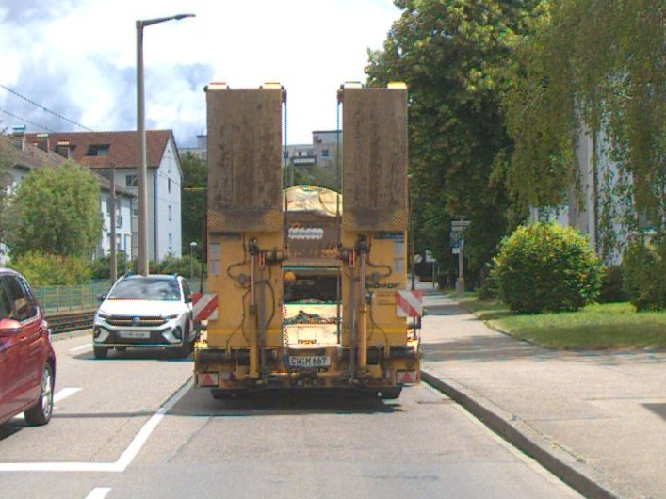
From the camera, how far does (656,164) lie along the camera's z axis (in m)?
29.3

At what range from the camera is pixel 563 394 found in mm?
18163

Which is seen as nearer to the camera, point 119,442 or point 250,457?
point 250,457

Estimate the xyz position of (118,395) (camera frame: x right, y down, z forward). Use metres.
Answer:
(-2.86, 1.87, 20.26)

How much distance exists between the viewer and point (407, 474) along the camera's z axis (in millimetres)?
12226

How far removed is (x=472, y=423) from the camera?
16251mm

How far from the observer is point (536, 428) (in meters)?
14.4

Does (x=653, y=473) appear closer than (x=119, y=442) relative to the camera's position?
Yes

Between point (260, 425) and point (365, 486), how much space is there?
452cm

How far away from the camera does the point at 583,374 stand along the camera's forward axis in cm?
2195

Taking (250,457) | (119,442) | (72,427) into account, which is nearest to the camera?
(250,457)

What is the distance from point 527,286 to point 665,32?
17.8 m

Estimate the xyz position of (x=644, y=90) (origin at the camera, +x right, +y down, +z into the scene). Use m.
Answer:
(6.00, -2.91, 29.35)

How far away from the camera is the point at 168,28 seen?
50553mm

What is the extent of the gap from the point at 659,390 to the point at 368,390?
13.6ft

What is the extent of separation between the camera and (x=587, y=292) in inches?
1798

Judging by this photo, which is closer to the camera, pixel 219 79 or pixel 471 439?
pixel 471 439

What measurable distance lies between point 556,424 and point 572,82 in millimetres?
16633

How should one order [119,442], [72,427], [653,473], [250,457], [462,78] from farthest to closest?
[462,78] > [72,427] > [119,442] > [250,457] > [653,473]

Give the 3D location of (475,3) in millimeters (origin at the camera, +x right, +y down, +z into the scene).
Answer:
(5903, -9739, 63309)

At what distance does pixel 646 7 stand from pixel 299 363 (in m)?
14.1

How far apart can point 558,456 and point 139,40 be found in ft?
130

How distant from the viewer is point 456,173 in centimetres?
6306
